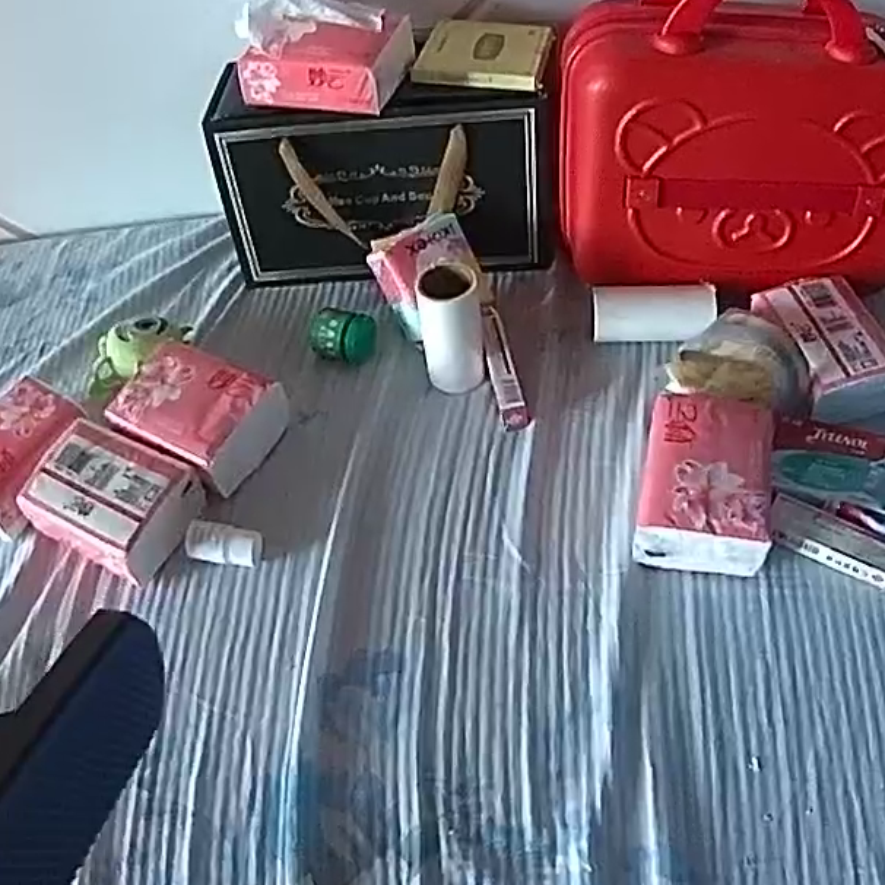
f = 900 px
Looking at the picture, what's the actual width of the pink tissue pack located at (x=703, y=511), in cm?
Approximately 8.5 cm

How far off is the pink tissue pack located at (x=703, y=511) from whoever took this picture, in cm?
Approximately 56.3 cm

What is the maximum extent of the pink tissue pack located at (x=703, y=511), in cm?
Approximately 12.2 cm

